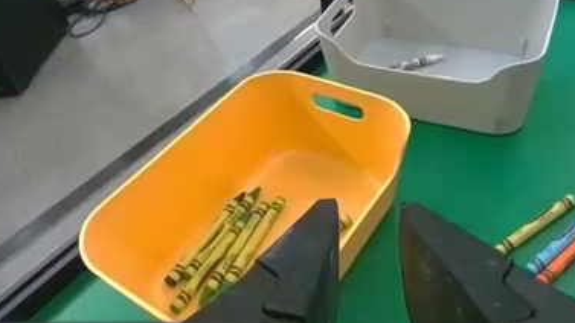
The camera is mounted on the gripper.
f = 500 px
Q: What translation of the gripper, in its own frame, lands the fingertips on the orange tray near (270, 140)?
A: left by 5.7 cm, down by 9.3 cm, forward by 29.9 cm
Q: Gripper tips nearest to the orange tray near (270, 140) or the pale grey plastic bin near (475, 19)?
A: orange tray
